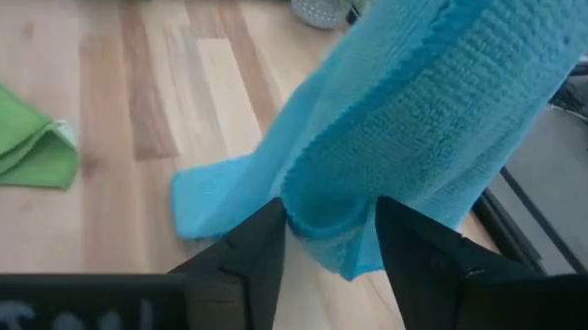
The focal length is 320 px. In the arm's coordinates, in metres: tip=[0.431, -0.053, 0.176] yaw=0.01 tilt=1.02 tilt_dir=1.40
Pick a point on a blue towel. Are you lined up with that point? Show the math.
Blue towel: at (402, 124)
Where the gripper would land if it went straight down: (332, 207)
Offset right in the image ≈ 0.011 m
Offset up in the image ≈ 0.012 m
Image right, in the arm's axes = (cos(yaw), sin(yaw)) = (cos(0.01), sin(0.01)) = (1.000, 0.010)
Image up, in the arm's axes = (-sin(yaw), cos(yaw)) = (-0.010, 1.000)
Move = offset right × image right + offset up × image up = 0.011 × (1.000, 0.010) + 0.012 × (-0.010, 1.000) = (0.011, 0.012) m
Target = tip + move = (0.431, -0.053) + (0.011, 0.012) = (0.442, -0.041) m
Distance to move = √(0.011² + 0.012²) = 0.016 m
Lined up (within 0.02 m)? 0.016 < 0.02, so yes
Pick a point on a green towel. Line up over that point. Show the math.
Green towel: at (28, 150)
Where the gripper would land if it went straight down: (332, 207)
Offset right in the image ≈ -0.197 m
Offset up in the image ≈ 0.110 m
Image right, in the arm's axes = (cos(yaw), sin(yaw)) = (cos(0.01), sin(0.01)) = (1.000, 0.010)
Image up, in the arm's axes = (-sin(yaw), cos(yaw)) = (-0.010, 1.000)
Move = offset right × image right + offset up × image up = -0.197 × (1.000, 0.010) + 0.110 × (-0.010, 1.000) = (-0.198, 0.108) m
Target = tip + move = (0.431, -0.053) + (-0.198, 0.108) = (0.233, 0.055) m
Distance to move = √((-0.198)² + 0.108²) = 0.226 m
Lined up before the move (within 0.02 m)? 0.226 ≥ 0.02, so no
